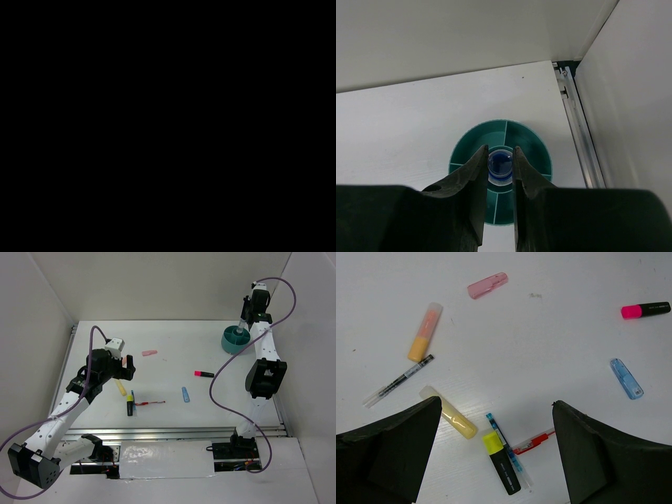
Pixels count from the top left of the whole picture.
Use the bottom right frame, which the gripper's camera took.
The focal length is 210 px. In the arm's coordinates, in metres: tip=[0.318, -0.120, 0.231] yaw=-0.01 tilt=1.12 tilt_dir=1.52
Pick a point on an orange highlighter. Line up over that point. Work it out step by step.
Orange highlighter: at (425, 331)
Where the gripper would land: (489, 418)
Gap right in the picture ≈ -0.120 m
Gap up in the picture ≈ 0.151 m
Picture right, in the arm's axes = (cos(yaw), sin(yaw)) = (cos(-0.01), sin(-0.01)) = (1.000, -0.010)
Picture up, in the arm's axes = (-sin(yaw), cos(yaw)) = (0.010, 1.000)
Move = gap right × picture right + gap up × picture up = -0.120 × (1.000, -0.010) + 0.151 × (0.010, 1.000) = (-0.118, 0.152) m
New position = tip + move = (0.318, -0.120) + (-0.118, 0.152) = (0.200, 0.032) m
Length of the move = √((-0.118)² + 0.152²) = 0.192 m
Already lined up (within 0.02 m)? 0.192 ≥ 0.02, so no
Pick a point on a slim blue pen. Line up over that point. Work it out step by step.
Slim blue pen: at (492, 423)
Where the gripper would land: (489, 418)
Gap right in the picture ≈ 0.005 m
Gap up in the picture ≈ -0.009 m
Picture right, in the arm's axes = (cos(yaw), sin(yaw)) = (cos(-0.01), sin(-0.01)) = (1.000, -0.010)
Picture up, in the arm's axes = (-sin(yaw), cos(yaw)) = (0.010, 1.000)
Move = gap right × picture right + gap up × picture up = 0.005 × (1.000, -0.010) + (-0.009) × (0.010, 1.000) = (0.005, -0.009) m
New position = tip + move = (0.318, -0.120) + (0.005, -0.009) = (0.323, -0.129) m
Length of the move = √(0.005² + (-0.009)²) = 0.010 m
Already lined up (within 0.02 m)? 0.010 < 0.02, so yes
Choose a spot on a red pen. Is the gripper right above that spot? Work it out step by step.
Red pen: at (532, 442)
Where the gripper would land: (489, 418)
Gap right in the picture ≈ 0.076 m
Gap up in the picture ≈ -0.041 m
Picture right, in the arm's axes = (cos(yaw), sin(yaw)) = (cos(-0.01), sin(-0.01)) = (1.000, -0.010)
Picture up, in the arm's axes = (-sin(yaw), cos(yaw)) = (0.010, 1.000)
Move = gap right × picture right + gap up × picture up = 0.076 × (1.000, -0.010) + (-0.041) × (0.010, 1.000) = (0.076, -0.042) m
New position = tip + move = (0.318, -0.120) + (0.076, -0.042) = (0.394, -0.162) m
Length of the move = √(0.076² + (-0.042)²) = 0.087 m
Lined up (within 0.02 m)? 0.087 ≥ 0.02, so no
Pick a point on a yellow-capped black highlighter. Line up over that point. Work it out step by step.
Yellow-capped black highlighter: at (500, 461)
Where the gripper would land: (489, 418)
Gap right in the picture ≈ 0.020 m
Gap up in the picture ≈ -0.071 m
Picture right, in the arm's axes = (cos(yaw), sin(yaw)) = (cos(-0.01), sin(-0.01)) = (1.000, -0.010)
Picture up, in the arm's axes = (-sin(yaw), cos(yaw)) = (0.010, 1.000)
Move = gap right × picture right + gap up × picture up = 0.020 × (1.000, -0.010) + (-0.071) × (0.010, 1.000) = (0.019, -0.071) m
New position = tip + move = (0.318, -0.120) + (0.019, -0.071) = (0.337, -0.191) m
Length of the move = √(0.019² + (-0.071)²) = 0.073 m
Already lined up (within 0.02 m)? 0.073 ≥ 0.02, so no
